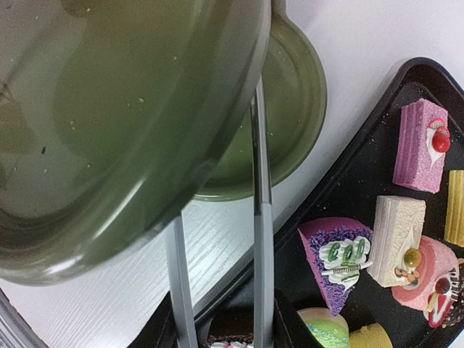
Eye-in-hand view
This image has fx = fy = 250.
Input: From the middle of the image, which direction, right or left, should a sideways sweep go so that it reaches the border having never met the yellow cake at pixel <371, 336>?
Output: left
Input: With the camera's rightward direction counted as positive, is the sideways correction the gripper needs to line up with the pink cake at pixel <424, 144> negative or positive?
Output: positive
